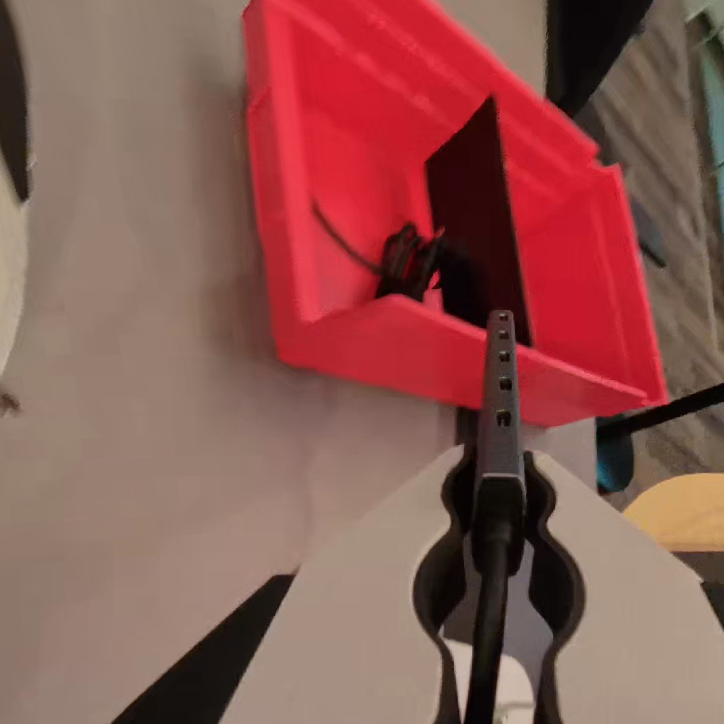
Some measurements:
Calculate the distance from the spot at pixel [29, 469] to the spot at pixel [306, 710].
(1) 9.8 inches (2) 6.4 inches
(1)
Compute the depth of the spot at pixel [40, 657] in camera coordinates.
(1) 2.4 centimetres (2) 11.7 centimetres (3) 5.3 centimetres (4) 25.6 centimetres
(4)
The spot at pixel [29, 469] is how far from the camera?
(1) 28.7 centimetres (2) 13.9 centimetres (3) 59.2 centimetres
(1)
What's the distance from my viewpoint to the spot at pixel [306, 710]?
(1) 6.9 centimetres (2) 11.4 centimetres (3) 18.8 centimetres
(1)
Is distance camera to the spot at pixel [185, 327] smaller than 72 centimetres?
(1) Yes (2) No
(1)
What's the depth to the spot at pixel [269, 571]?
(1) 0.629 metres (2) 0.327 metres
(2)
